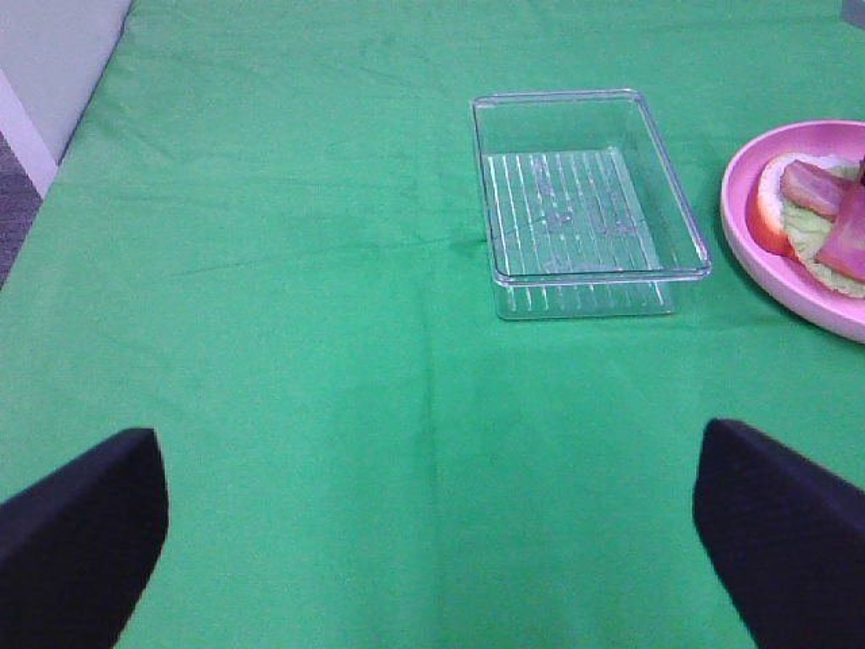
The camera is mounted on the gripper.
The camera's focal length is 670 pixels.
(1) Compute the distance from the fingertips to the plate at pixel (835, 311). Answer in inches.
Solution: 15.2
(2) Compute the distance from the fingertips to the green cloth at pixel (250, 276). Answer in inches.
Solution: 14.8
